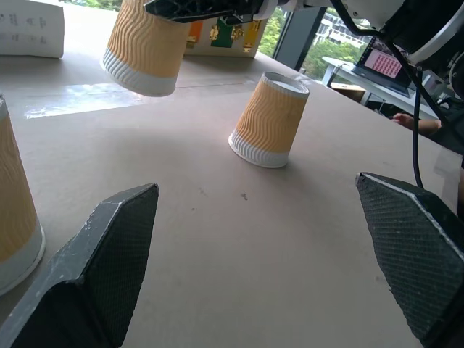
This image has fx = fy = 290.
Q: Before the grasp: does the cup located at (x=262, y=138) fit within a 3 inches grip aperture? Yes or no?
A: yes
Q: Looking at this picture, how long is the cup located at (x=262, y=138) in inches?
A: about 3.9 inches
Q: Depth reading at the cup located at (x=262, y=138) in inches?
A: about 11.6 inches
